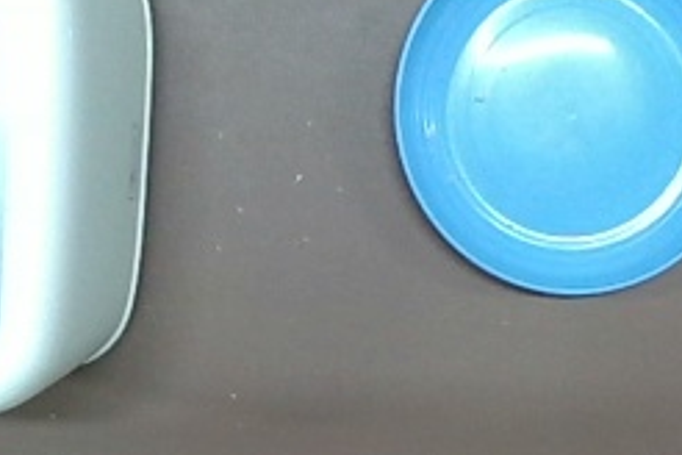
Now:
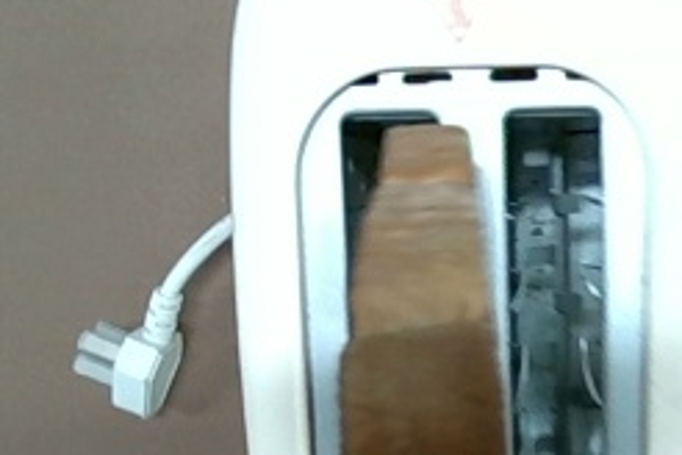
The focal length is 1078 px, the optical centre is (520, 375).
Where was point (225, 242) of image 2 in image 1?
out of view
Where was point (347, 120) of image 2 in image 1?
out of view
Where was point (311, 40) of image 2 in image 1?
out of view
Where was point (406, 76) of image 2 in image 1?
out of view
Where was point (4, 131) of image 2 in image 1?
out of view
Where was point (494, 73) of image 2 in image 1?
out of view
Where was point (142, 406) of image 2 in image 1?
out of view
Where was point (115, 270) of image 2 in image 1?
out of view
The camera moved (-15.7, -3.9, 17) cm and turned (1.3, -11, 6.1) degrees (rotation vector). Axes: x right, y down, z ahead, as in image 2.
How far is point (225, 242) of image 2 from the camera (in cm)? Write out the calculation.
In image 1: out of view, so can't triangulate
Depth by eye ~ 43.6 cm
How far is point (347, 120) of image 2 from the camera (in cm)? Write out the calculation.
In image 1: out of view, so can't triangulate
Depth by eye ~ 27.4 cm
